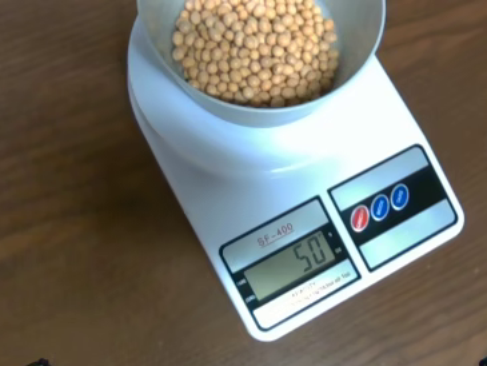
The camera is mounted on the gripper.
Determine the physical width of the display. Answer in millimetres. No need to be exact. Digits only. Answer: 19
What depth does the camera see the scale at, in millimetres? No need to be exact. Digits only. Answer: 257
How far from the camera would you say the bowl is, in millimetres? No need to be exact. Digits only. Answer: 230
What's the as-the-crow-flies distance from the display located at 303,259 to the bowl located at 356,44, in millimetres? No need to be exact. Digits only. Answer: 121
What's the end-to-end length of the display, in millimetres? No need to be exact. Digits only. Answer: 50
